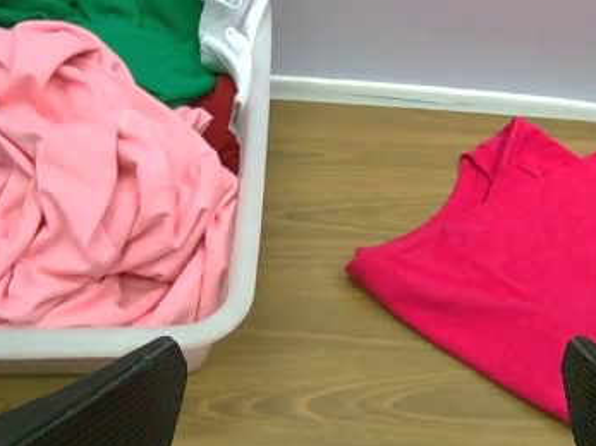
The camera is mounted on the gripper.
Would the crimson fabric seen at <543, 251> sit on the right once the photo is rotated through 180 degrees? No
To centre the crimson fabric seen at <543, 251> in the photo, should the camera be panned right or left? Right
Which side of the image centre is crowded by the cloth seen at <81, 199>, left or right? Left
